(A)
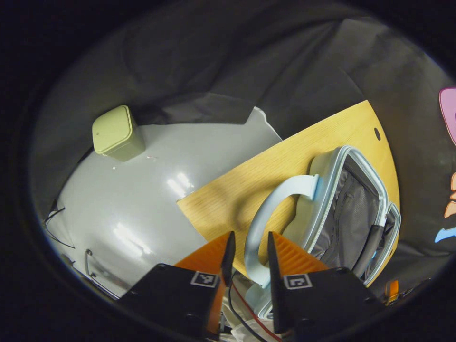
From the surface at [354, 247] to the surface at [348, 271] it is 20.8 cm.
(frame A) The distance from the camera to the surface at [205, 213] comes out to 15.2 cm.
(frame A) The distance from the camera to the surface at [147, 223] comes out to 73.2 cm.
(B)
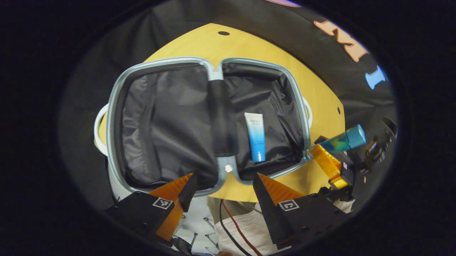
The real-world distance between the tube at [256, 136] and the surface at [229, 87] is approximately 15.3 cm.
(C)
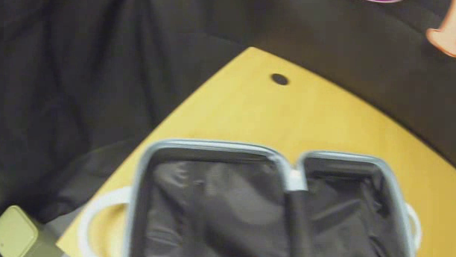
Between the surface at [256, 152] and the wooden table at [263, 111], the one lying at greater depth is the wooden table at [263, 111].
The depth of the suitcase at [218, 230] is 27.3 cm.
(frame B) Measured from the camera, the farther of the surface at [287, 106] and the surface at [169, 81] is the surface at [287, 106].
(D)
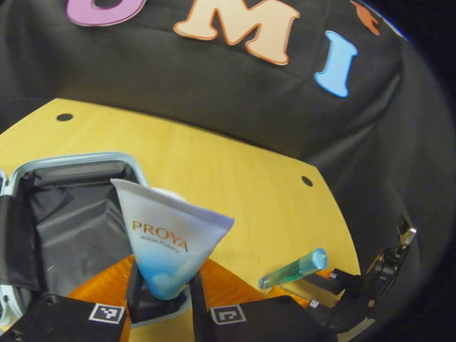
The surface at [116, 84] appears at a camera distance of 47.3 cm.
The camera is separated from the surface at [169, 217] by 8.3 cm.
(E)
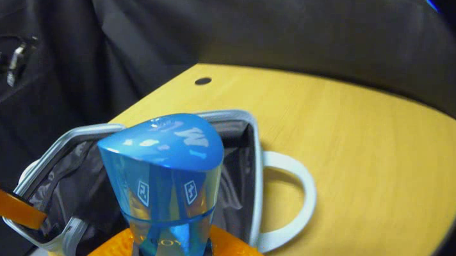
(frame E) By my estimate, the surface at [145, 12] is 60.5 cm from the camera.
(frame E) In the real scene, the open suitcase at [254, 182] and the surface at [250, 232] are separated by 7.2 cm, point to point.
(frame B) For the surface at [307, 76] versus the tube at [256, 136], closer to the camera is the tube at [256, 136].
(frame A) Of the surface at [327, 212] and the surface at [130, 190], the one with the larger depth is the surface at [130, 190].
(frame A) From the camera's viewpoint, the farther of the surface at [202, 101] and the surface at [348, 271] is the surface at [202, 101].
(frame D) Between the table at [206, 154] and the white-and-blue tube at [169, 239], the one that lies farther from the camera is the table.
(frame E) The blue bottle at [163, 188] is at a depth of 6.4 cm.
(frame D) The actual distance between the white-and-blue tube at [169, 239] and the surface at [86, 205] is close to 25.3 cm.
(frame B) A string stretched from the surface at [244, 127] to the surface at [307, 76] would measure 49.3 cm.
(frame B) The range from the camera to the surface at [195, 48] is 27.8 cm.
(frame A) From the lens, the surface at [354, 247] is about 16.4 cm away.
